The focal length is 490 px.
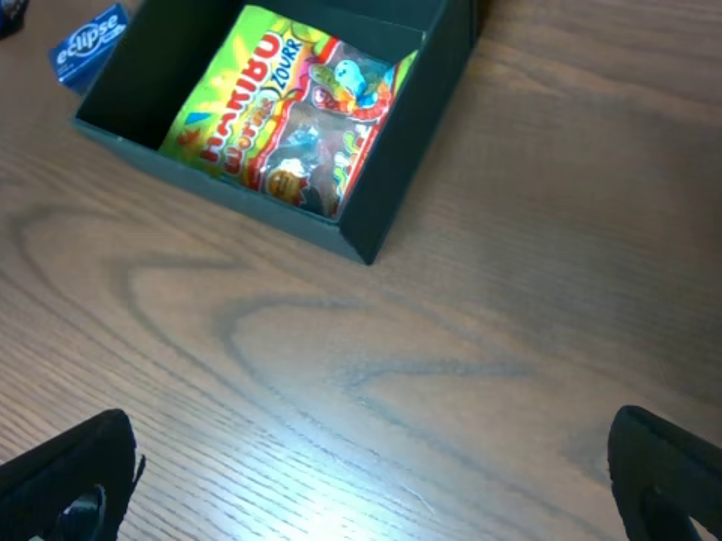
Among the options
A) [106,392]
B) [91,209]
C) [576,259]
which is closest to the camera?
[576,259]

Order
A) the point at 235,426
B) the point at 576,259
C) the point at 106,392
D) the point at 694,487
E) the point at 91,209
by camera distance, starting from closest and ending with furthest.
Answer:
the point at 694,487 → the point at 576,259 → the point at 235,426 → the point at 106,392 → the point at 91,209

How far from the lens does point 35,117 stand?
420 mm

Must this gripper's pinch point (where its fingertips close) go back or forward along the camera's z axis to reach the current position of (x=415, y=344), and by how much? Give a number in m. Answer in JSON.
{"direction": "forward", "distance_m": 0.211}

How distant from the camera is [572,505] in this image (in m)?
0.267

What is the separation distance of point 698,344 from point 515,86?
19.9 cm

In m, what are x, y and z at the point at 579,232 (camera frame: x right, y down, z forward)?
(0.136, -0.024, 0.301)

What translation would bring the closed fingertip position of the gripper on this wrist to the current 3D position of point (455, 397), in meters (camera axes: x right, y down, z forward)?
(0.056, 0.042, 0.198)

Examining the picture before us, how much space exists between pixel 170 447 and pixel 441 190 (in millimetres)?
249

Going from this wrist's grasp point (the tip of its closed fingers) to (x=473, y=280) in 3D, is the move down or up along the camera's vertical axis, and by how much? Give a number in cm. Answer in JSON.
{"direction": "up", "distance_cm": 2.8}

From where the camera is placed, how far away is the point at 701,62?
310mm

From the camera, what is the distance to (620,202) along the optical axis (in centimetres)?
30.0

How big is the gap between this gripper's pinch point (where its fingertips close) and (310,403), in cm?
22.4

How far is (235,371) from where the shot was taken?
1.071 ft

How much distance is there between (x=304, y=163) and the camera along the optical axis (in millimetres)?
326

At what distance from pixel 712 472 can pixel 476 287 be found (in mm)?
240

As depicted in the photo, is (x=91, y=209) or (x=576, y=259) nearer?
(x=576, y=259)

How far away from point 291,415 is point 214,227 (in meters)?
0.146

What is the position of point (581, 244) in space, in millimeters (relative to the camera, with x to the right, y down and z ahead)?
(136, -16, 299)

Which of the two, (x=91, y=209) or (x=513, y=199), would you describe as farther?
(x=91, y=209)

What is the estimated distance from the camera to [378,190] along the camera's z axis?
282mm

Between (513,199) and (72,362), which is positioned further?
(72,362)

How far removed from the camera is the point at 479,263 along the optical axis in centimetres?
31.0

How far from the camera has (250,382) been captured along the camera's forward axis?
0.323 metres

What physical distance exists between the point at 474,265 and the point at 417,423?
104mm

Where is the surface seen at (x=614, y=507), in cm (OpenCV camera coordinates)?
(13.8, 12.9, 26.2)

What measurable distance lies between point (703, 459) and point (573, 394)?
22.5 centimetres
